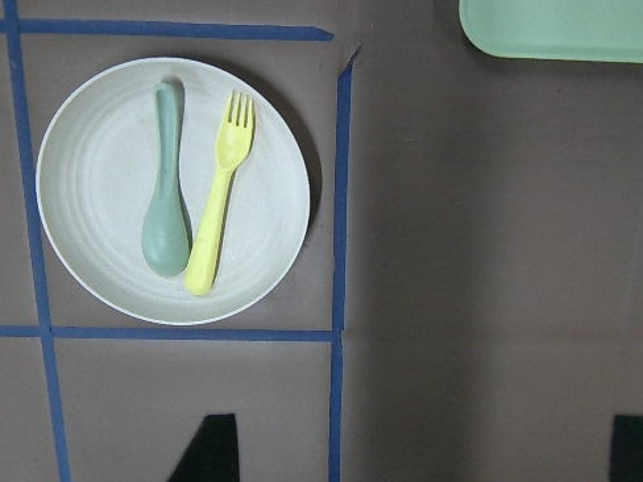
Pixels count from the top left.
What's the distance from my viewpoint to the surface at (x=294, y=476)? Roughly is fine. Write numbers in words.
Fifty-four centimetres
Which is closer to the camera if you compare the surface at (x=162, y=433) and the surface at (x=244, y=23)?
The surface at (x=244, y=23)
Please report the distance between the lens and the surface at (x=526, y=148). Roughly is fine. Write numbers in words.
Forty-six centimetres
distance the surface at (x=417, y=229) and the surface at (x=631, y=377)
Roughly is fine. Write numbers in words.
Twenty-three centimetres
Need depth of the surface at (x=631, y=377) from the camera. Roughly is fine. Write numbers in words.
Fifty centimetres
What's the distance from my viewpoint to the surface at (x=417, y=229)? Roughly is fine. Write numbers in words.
Forty-eight centimetres
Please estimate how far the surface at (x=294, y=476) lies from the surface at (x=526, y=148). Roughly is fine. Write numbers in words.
Thirty-four centimetres
